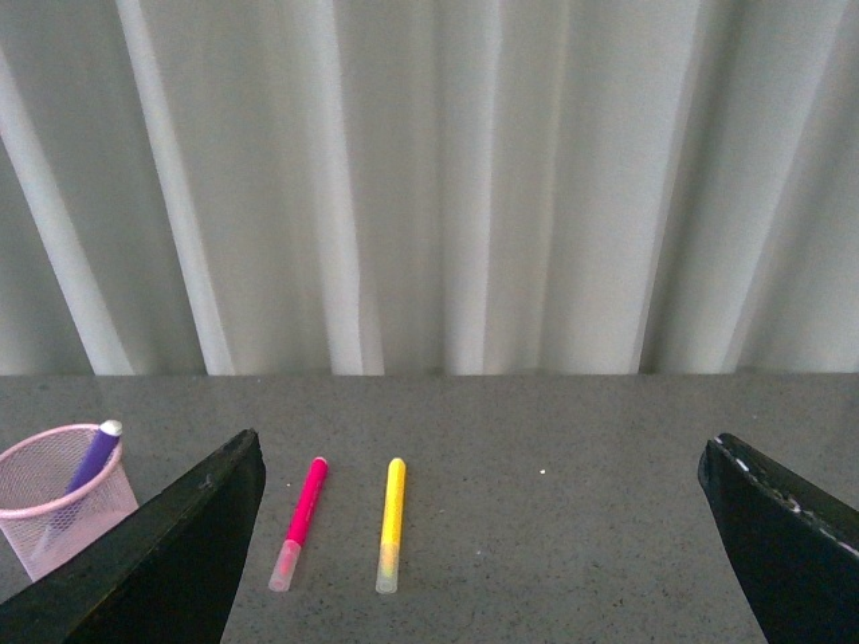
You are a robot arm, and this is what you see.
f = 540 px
<question>Distance between end-effector fingertips and the pink pen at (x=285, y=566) (inches)? Reply in plain English.</question>
<answer>Roughly 14.4 inches.</answer>
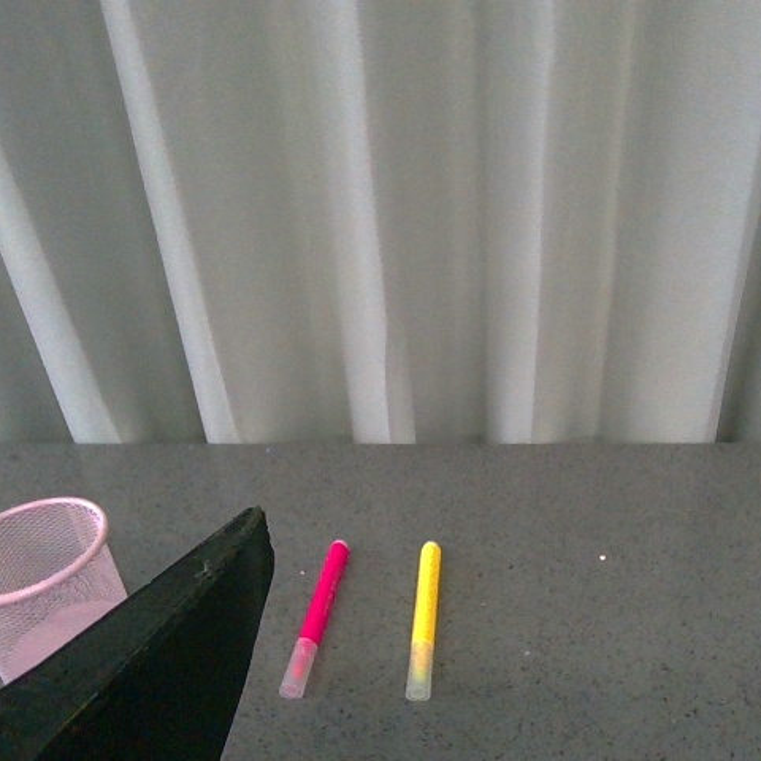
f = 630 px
<question>Distance between end-effector fingertips and the cup (inches)? Reply in plain English.</question>
<answer>Roughly 13.8 inches.</answer>
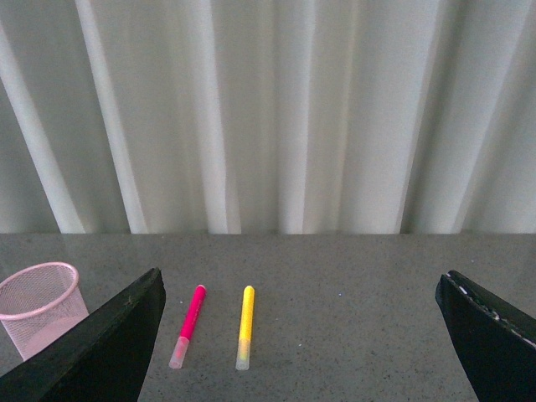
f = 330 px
<question>Distance between end-effector fingertips and the cup (inches)? Reply in plain English.</question>
<answer>Roughly 16.6 inches.</answer>
